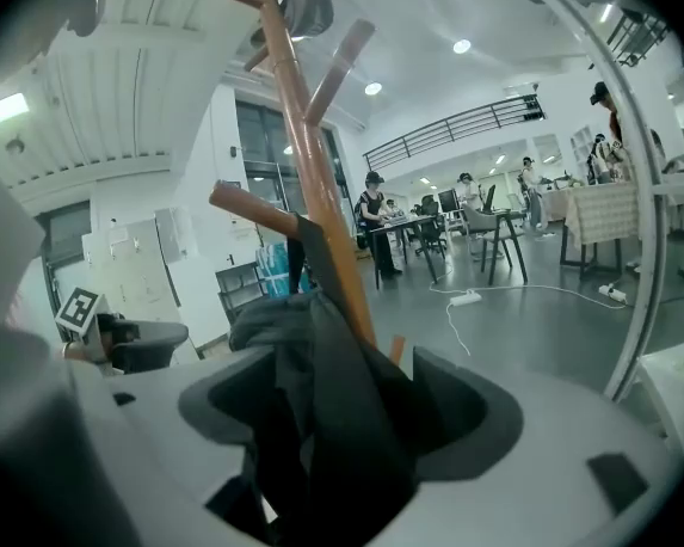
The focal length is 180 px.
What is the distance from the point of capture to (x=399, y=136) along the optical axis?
15.000 ft

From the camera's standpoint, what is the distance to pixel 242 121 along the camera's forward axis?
9.345 ft

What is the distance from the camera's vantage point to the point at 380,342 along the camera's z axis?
1189 mm

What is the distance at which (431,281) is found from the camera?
76.35 inches

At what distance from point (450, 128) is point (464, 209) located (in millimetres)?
4573

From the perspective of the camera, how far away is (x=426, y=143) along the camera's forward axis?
4.274 metres

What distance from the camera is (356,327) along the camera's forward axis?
162 millimetres

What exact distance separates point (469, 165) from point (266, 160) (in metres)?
5.343

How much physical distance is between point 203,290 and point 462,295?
274.6 centimetres

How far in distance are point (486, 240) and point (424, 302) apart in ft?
2.964

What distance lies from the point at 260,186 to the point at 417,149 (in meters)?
4.603

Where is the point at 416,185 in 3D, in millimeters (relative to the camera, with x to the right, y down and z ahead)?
(2369, -2766, 5091)

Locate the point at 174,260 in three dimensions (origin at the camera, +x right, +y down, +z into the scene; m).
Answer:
(-2.050, -0.122, 1.723)

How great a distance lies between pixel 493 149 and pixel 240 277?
6.569 m

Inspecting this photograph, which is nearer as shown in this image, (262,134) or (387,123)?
(262,134)

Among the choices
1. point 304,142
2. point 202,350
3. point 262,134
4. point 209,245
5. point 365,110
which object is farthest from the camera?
point 365,110

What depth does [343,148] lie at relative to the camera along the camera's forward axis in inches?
190.47

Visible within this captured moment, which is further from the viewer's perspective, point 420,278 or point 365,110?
point 365,110

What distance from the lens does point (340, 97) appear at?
3617 mm

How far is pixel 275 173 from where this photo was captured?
346.2 centimetres

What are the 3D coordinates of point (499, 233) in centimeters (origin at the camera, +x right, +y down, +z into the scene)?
(137.8, -32.8, 125.1)

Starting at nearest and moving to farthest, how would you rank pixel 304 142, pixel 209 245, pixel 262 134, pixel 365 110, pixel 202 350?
1. pixel 304 142
2. pixel 202 350
3. pixel 209 245
4. pixel 262 134
5. pixel 365 110

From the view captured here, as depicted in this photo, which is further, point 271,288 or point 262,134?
point 262,134
